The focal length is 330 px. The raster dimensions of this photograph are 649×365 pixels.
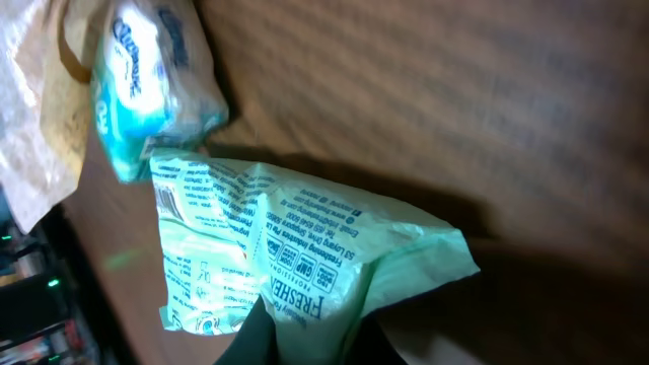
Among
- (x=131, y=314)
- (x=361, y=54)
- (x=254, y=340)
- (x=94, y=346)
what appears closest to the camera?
(x=254, y=340)

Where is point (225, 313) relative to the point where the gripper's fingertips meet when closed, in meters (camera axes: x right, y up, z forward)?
(-0.028, -0.005, 0.003)

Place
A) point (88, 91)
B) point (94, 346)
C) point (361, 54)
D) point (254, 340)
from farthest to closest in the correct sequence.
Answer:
point (94, 346) → point (88, 91) → point (361, 54) → point (254, 340)

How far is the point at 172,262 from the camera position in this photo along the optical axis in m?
0.11

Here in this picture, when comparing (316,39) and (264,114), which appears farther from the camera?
(264,114)

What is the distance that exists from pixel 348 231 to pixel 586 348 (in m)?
0.05

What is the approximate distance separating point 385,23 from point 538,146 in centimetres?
4.2

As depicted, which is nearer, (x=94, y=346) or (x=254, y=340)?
(x=254, y=340)

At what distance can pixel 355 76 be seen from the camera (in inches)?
3.34

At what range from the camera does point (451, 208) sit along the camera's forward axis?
76 millimetres

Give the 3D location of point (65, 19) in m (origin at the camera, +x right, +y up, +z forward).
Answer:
(-0.085, 0.054, 0.108)

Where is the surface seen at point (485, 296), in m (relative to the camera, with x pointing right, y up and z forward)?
(0.038, -0.027, 0.075)

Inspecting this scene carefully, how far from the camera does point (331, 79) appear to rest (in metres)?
0.09

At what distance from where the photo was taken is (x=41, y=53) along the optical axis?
11.3 cm

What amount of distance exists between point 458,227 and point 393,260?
20mm

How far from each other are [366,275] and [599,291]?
4.3 centimetres

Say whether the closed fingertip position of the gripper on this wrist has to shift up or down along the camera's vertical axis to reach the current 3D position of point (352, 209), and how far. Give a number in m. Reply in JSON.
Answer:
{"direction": "up", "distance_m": 0.029}

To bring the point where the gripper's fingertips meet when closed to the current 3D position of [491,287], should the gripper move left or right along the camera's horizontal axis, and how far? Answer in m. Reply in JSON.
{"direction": "right", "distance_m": 0.038}

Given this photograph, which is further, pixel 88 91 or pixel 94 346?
pixel 94 346

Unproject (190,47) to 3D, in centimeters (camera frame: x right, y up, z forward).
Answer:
(-4.4, 4.5, 11.0)

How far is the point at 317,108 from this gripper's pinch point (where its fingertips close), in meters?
0.06

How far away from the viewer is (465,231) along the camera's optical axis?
0.07 meters

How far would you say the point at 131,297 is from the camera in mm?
301

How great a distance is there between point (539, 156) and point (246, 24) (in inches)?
3.65

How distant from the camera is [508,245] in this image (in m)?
0.07

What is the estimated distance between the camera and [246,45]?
0.360 ft
